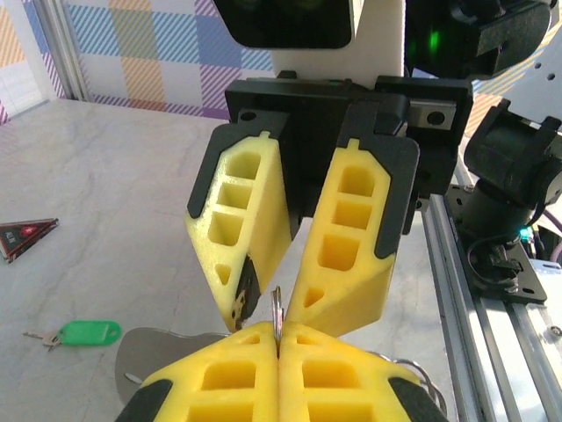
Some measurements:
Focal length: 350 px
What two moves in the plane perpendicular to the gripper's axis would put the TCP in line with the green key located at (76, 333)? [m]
Left: 0.167 m / down: 0.144 m
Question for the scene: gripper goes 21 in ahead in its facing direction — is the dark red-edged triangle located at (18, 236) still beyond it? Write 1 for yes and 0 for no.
0
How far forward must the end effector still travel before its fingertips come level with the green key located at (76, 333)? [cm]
~14.4 cm
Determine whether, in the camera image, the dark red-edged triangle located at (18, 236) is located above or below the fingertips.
Above
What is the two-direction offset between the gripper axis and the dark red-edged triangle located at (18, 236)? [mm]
Left: 279 mm / down: 114 mm
